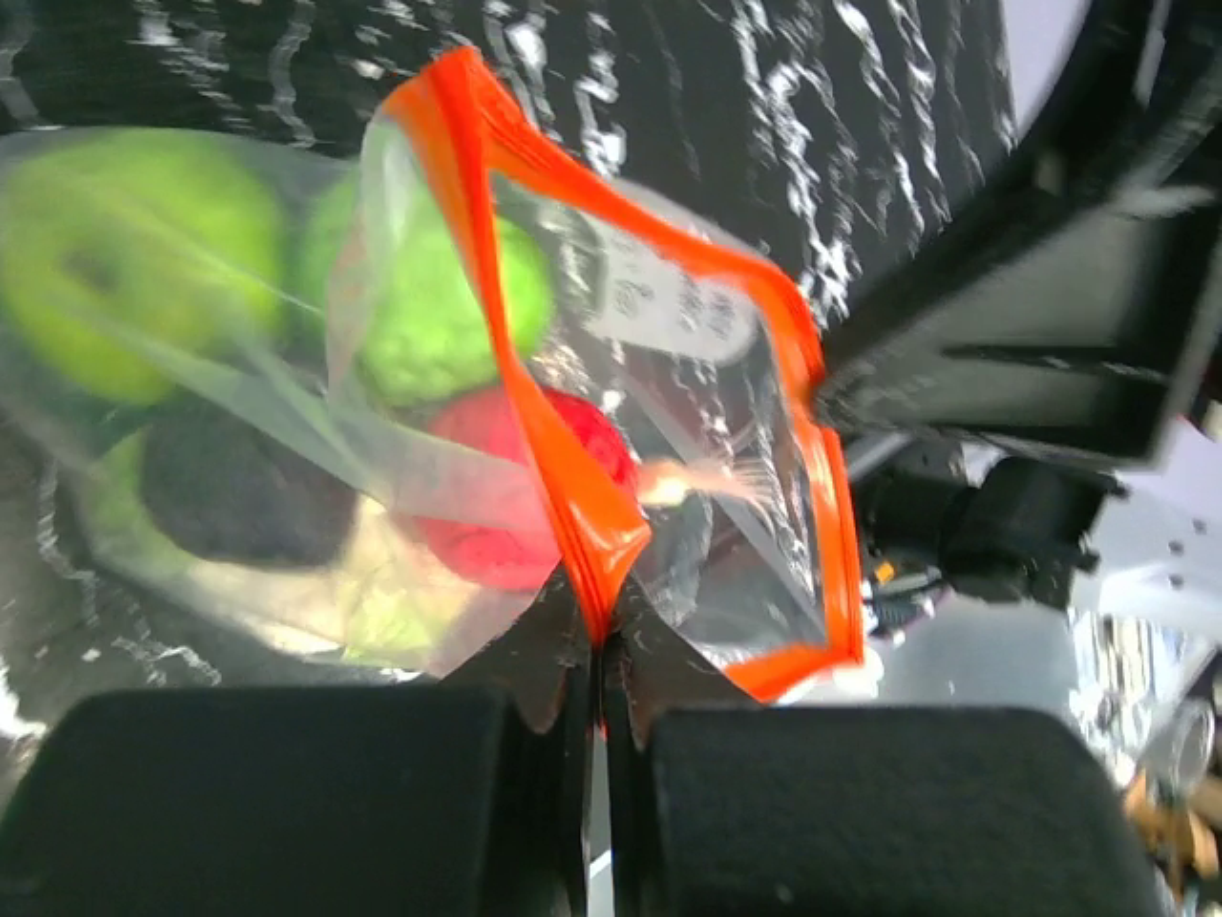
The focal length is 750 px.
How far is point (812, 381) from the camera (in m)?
0.20
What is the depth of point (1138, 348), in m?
0.17
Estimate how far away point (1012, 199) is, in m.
0.19
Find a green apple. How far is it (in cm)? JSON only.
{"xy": [142, 234], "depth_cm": 26.5}
